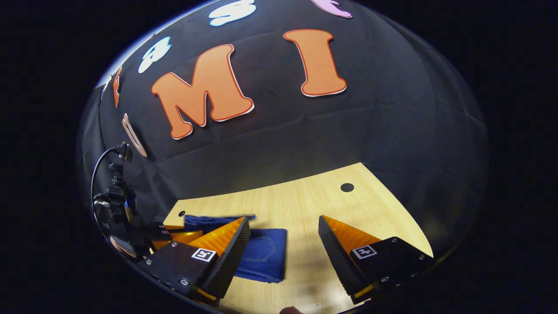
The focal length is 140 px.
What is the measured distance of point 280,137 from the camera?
478 millimetres

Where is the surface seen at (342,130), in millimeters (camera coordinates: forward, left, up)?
(466, -230, 124)

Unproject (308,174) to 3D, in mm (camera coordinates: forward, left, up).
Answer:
(607, -129, -69)

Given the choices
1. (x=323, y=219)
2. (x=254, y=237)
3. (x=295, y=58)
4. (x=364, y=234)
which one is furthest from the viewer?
(x=254, y=237)

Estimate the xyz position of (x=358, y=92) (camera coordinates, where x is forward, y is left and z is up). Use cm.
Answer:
(36.7, -26.6, 26.1)

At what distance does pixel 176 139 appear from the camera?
1.461 ft

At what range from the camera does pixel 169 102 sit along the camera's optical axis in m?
0.344

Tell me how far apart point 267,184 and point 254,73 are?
0.518m

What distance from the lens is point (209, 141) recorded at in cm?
46.8

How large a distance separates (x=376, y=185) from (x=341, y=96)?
38.5 cm

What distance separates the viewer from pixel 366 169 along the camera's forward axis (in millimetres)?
524

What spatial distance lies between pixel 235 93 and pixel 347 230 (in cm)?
44.5

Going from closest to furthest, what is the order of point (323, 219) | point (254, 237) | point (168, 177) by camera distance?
point (323, 219)
point (254, 237)
point (168, 177)

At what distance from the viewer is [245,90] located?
0.362 m

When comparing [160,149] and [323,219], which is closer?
[323,219]

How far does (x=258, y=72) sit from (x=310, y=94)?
0.580ft

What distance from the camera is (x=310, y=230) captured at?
38.4cm

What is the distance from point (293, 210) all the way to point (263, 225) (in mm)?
124

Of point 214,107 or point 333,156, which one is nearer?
point 214,107

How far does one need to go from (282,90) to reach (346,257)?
1.442 feet

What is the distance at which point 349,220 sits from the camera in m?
0.355

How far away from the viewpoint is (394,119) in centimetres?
41.2

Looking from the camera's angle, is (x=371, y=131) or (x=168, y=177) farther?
(x=168, y=177)
